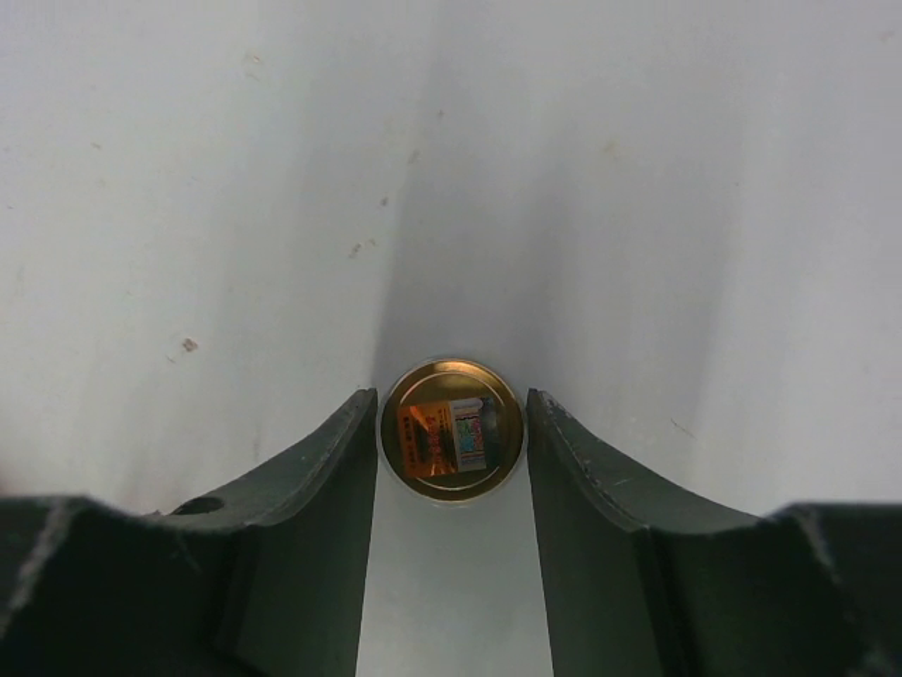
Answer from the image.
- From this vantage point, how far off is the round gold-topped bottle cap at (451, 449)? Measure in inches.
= 5.5
